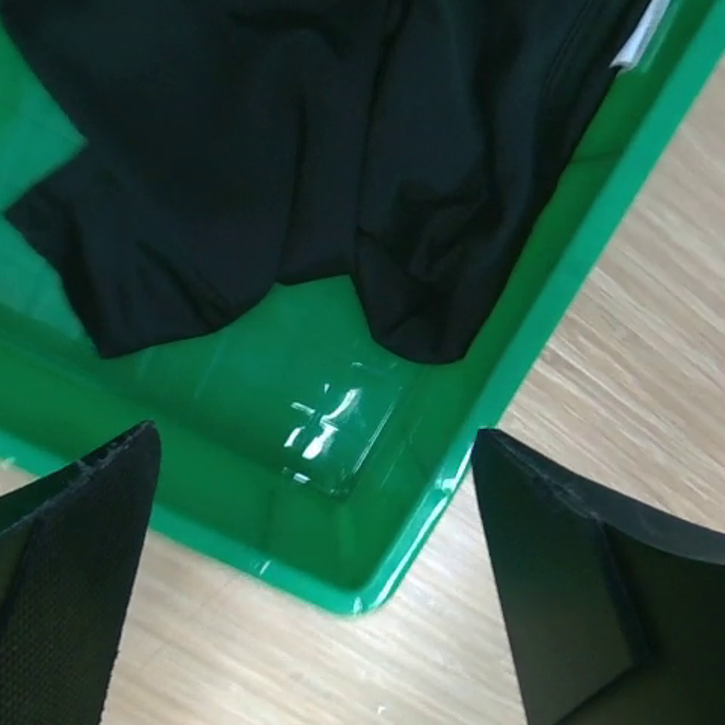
How far is the black cloth near (384, 142) laterally from where the fingertips are? A rough figure will do. Reply in plain English.
=> 1 in right or so.
what's the forward distance to the green tray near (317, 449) from the fingertips along the tool axis
A rough figure will do. Reply in plain English.
=> It's 2 in.
How far does the hand have to reach forward to get level with the black cloth near (384, 142)? A rough figure will do. Reply in plain English.
=> About 5 in.
